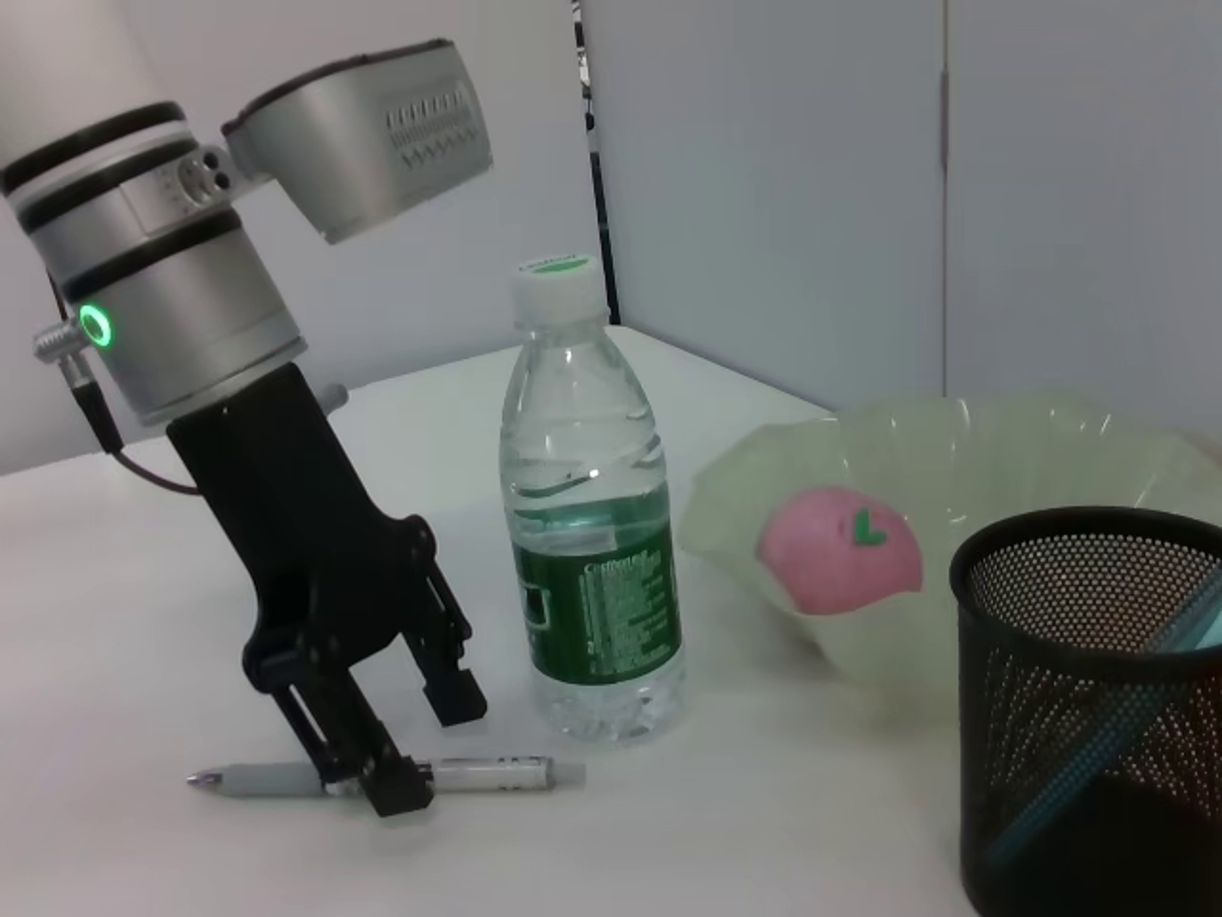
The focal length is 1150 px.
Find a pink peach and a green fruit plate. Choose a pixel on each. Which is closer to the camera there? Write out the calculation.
Pink peach: at (841, 541), depth ≈ 45.6 cm
Green fruit plate: at (1070, 469), depth ≈ 53.2 cm
Depths: 45.6 < 53.2
Closer: pink peach
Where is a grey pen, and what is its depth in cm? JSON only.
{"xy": [487, 774], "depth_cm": 41.8}
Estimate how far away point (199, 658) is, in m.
0.534
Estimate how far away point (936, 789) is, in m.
0.397
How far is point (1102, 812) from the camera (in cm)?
30.1
